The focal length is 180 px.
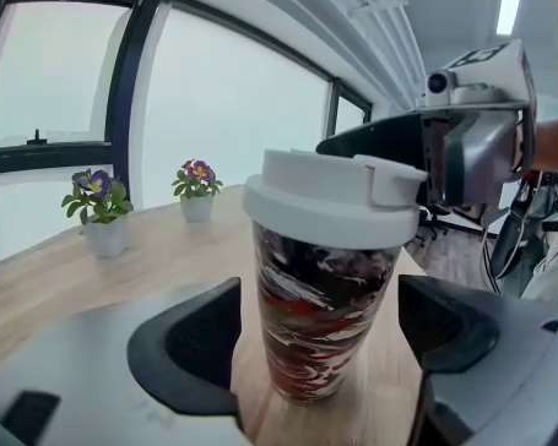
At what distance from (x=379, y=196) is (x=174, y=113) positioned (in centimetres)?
121.1

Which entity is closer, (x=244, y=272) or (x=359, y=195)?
(x=359, y=195)

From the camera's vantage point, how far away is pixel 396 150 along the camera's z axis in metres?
0.12

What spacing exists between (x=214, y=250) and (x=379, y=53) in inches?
79.31

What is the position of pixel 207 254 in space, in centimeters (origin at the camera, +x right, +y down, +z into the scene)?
(-13.7, 6.1, 36.2)

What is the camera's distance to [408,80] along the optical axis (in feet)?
4.61

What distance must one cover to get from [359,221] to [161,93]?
1221 mm

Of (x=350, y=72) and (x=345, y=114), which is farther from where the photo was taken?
(x=345, y=114)

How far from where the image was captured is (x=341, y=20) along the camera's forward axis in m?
0.82

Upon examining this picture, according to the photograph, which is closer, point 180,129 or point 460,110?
point 460,110

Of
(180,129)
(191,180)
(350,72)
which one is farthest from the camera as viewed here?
(350,72)

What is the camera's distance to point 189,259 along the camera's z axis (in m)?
0.34

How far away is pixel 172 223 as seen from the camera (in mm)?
471

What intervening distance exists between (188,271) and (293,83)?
1.58 meters

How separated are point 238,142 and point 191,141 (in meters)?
0.32

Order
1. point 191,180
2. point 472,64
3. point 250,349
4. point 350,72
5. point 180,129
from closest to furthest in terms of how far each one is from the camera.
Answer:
point 472,64 < point 250,349 < point 191,180 < point 180,129 < point 350,72

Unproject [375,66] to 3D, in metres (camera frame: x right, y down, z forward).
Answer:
(0.960, -1.656, 1.339)

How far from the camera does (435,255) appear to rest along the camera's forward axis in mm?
1653

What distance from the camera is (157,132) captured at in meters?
0.89

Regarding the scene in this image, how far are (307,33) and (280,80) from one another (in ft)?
1.36

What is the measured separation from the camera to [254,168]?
1.37 meters

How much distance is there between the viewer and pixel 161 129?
0.90m

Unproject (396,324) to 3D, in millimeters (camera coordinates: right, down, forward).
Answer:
(142, 137, 197)
